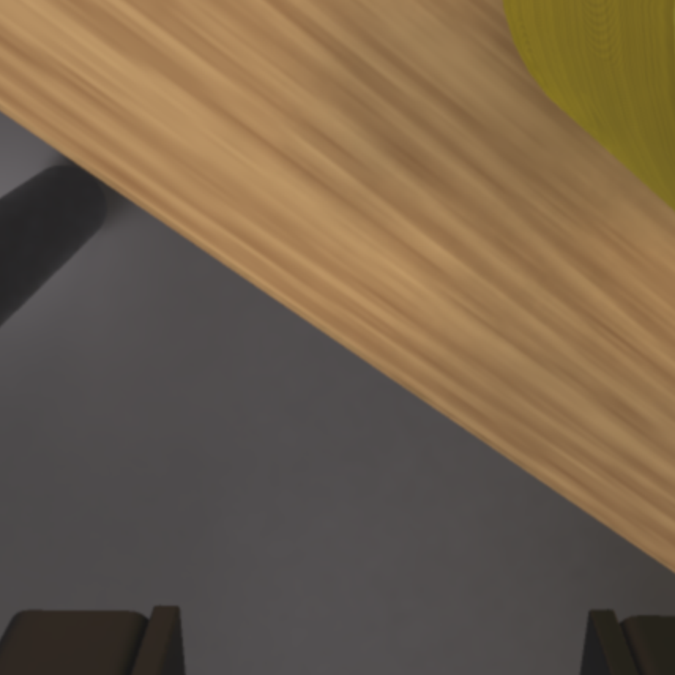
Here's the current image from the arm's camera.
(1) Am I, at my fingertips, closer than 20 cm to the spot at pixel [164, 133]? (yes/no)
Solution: yes
